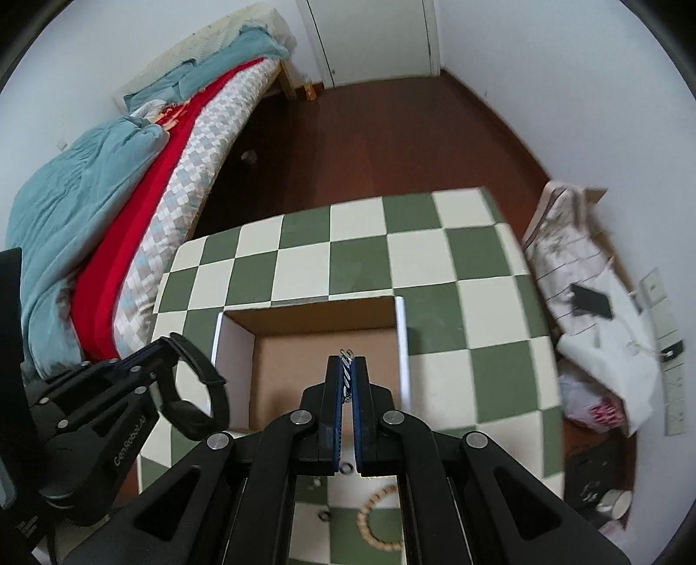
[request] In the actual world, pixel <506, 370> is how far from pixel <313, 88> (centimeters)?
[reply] My estimate is 218.7 cm.
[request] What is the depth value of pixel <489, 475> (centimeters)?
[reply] Somewhere near 4.9 cm.
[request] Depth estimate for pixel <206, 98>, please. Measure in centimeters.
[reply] I'd estimate 81.2 cm.
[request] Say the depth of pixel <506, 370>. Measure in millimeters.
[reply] Somewhere near 231 mm.
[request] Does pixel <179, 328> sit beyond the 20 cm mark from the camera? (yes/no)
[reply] yes
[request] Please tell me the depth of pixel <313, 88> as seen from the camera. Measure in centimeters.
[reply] 158.8 cm, roughly.
